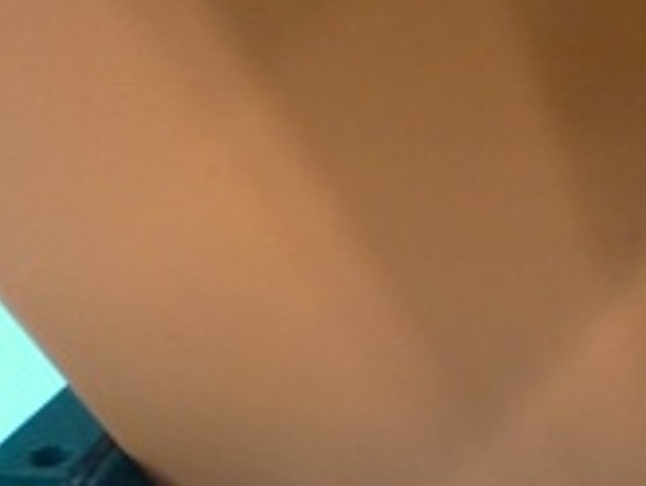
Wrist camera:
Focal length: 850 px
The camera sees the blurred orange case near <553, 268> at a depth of 4.8 cm.
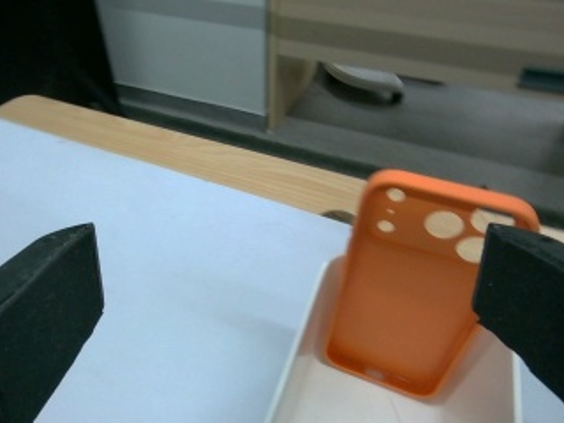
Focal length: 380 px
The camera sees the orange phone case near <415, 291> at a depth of 20.8 cm.
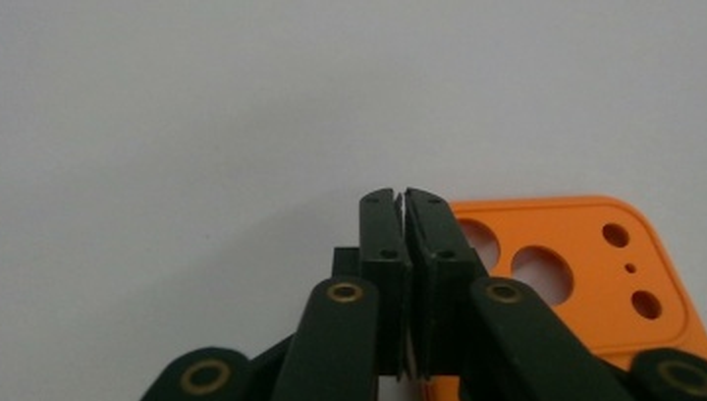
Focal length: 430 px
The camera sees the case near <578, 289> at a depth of 11.4 cm.
